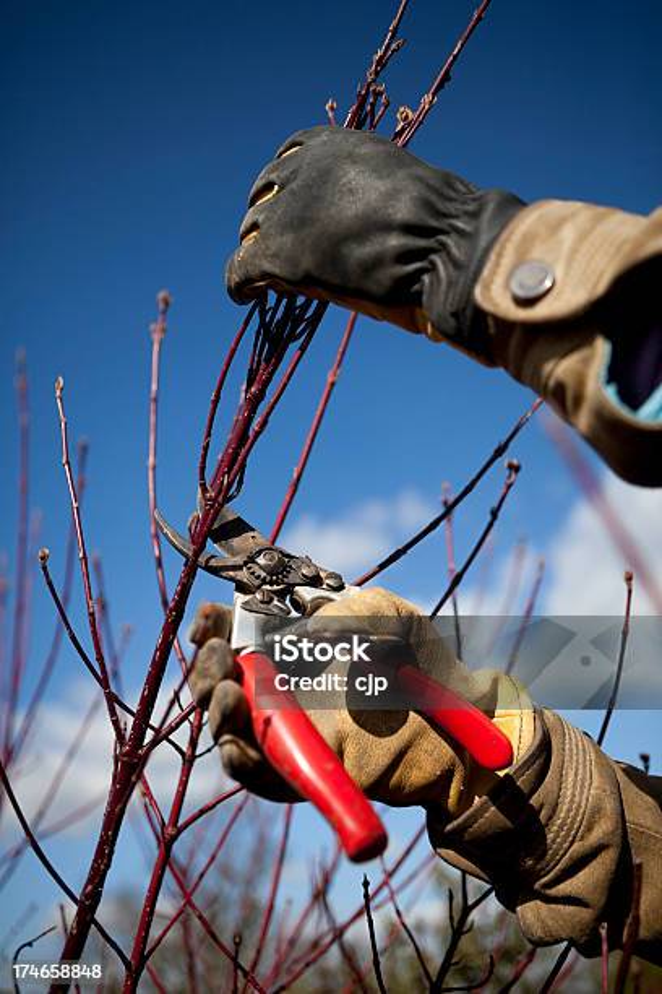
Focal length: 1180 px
What is the direct line distance between the thin twig seen at (85, 566) and the tan leather glove seen at (365, 734)? [inches] Return JSON. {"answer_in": 9.0}
How far back from the lens is the thin twig seen at (85, 566)? [inches] Return JSON. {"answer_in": 29.9}
Q: distance between the black leather glove seen at (370, 231) and the spot at (309, 648)? [inches] Return JSON. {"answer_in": 8.5}
Guess how far the spot at (323, 197) is from the lens. [inches] Return JSON. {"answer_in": 23.1}
Could you tell me how far apart the spot at (323, 197) and the spot at (586, 224) really are? [inches] Return JSON. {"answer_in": 5.2}
